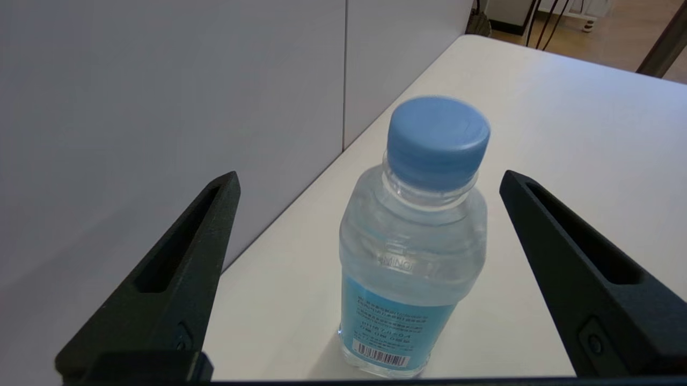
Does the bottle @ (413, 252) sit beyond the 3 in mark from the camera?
yes

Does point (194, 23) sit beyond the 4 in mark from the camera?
yes

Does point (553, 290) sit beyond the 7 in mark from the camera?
no

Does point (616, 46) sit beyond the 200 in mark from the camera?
no

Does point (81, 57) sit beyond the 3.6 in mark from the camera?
yes

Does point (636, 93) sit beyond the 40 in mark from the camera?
no

